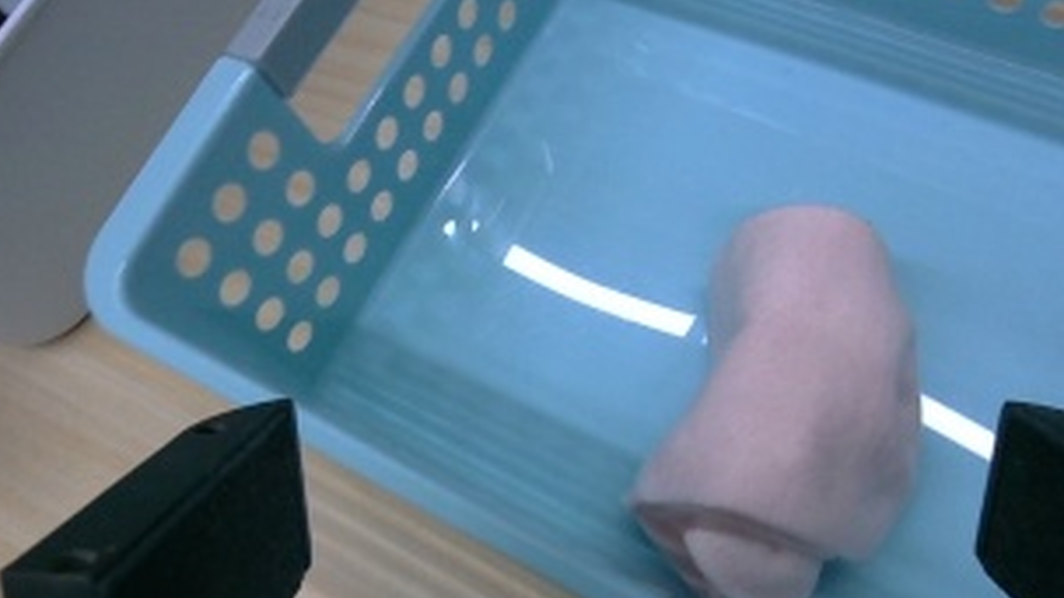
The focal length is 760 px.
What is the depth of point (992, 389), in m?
0.207
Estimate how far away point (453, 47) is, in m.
0.223
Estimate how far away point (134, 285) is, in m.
0.158
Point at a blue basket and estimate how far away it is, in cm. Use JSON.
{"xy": [271, 229], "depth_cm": 18.8}
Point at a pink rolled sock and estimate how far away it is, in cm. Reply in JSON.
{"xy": [796, 424], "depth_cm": 16.0}
